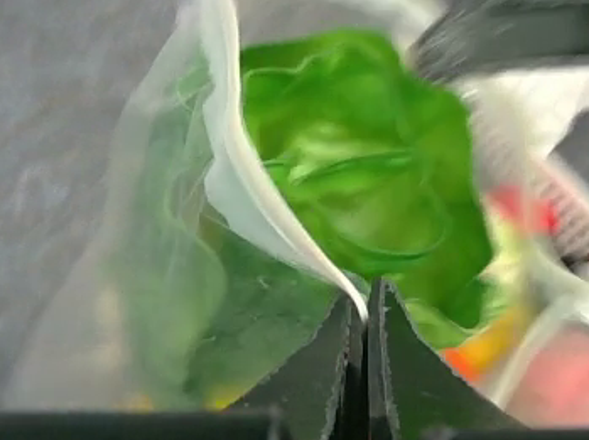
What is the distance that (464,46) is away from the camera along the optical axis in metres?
0.234

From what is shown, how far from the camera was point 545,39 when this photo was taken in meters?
0.231

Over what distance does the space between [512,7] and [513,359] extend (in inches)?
9.78

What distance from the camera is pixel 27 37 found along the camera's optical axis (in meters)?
0.606

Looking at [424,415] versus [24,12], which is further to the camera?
[24,12]

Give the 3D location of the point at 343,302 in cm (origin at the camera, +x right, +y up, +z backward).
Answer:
(1.0, -1.7, -13.3)

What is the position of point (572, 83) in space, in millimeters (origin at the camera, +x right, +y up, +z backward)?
(308, 152, -700)

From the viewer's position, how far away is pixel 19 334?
0.472 m

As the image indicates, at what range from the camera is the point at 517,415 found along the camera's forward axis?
0.390 m

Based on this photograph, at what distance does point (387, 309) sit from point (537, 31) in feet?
0.497

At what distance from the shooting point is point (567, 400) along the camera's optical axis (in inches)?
14.68

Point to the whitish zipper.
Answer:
(230, 128)

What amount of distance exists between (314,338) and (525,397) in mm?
317

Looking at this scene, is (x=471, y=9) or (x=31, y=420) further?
(x=471, y=9)

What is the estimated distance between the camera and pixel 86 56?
60.9cm

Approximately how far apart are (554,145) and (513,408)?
1.173 ft

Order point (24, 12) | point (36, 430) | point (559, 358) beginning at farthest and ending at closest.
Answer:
point (24, 12)
point (559, 358)
point (36, 430)

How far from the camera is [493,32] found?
232mm
